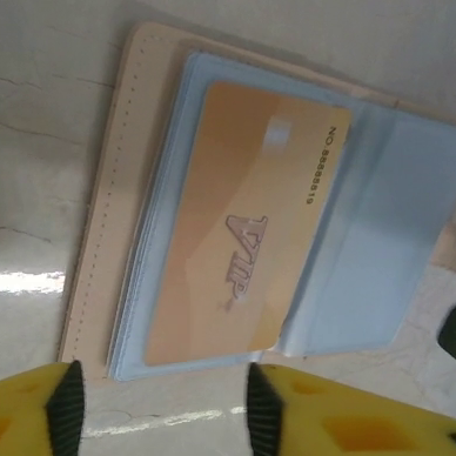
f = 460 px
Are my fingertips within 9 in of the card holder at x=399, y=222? Yes
